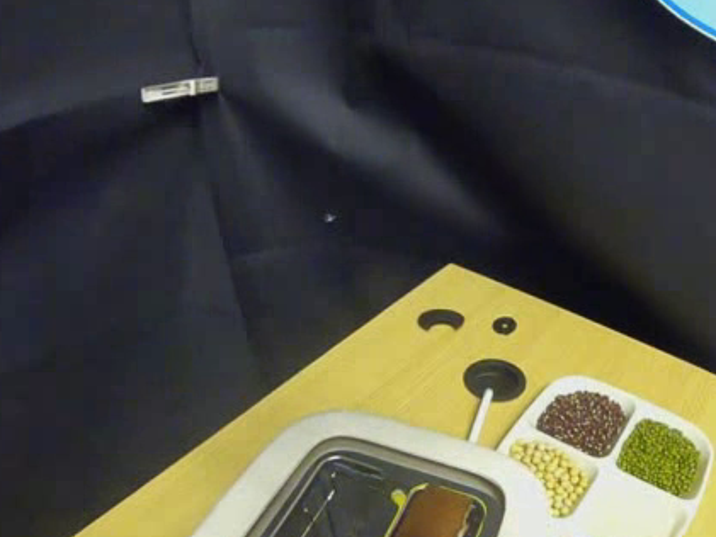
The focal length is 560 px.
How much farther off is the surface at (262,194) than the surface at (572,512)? 486 mm
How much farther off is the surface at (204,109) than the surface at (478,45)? 199 mm
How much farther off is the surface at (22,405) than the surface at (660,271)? 114 mm
